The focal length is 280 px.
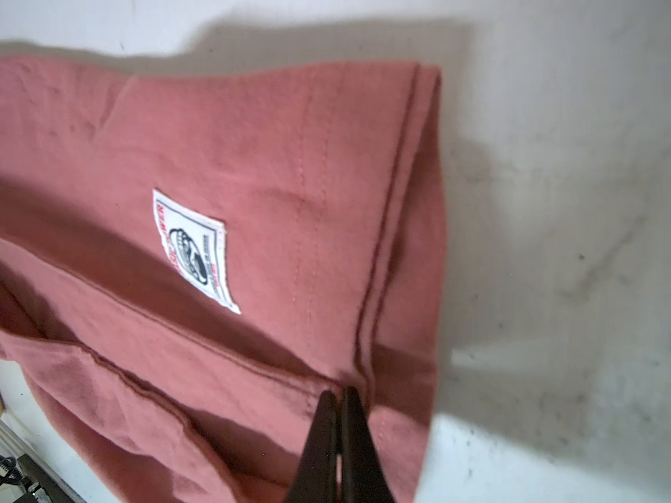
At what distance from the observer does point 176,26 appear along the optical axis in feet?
0.299

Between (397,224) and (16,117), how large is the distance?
0.687ft

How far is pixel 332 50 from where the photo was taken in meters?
0.073

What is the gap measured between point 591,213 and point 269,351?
107mm

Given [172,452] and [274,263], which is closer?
[274,263]

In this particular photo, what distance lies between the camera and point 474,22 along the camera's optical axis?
6.1 cm

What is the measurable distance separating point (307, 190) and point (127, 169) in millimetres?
86

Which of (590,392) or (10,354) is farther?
(10,354)

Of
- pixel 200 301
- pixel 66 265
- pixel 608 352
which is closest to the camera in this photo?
pixel 608 352

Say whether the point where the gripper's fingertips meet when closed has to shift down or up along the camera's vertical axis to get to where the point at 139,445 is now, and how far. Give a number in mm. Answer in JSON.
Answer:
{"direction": "down", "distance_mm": 66}

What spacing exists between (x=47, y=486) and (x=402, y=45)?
660 millimetres

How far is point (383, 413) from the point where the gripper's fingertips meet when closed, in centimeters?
1.7

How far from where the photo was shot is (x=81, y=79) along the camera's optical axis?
0.389 feet

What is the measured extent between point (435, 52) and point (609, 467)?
10.9 cm

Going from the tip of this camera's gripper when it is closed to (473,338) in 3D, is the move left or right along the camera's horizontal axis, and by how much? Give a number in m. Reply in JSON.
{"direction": "right", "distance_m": 0.040}

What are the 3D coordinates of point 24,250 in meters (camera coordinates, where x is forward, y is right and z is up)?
(0.178, -0.199, 0.000)

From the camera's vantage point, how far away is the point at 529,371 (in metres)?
0.078

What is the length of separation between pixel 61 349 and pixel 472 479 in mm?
262

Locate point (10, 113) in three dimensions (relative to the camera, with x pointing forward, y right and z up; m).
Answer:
(0.149, -0.176, 0.070)

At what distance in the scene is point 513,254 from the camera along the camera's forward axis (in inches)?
2.81

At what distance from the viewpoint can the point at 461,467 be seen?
0.314 ft

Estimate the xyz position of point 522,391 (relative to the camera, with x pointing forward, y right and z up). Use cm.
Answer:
(8.0, 5.2, -3.7)

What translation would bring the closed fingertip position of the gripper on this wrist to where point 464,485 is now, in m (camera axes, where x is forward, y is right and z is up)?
(0.001, 0.044, -0.025)

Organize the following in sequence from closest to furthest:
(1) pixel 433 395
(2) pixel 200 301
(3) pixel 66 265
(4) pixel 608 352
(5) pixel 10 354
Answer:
1. (4) pixel 608 352
2. (1) pixel 433 395
3. (2) pixel 200 301
4. (3) pixel 66 265
5. (5) pixel 10 354

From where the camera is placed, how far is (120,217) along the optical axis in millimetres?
128

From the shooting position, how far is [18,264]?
0.195 metres

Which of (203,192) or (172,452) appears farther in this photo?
(172,452)
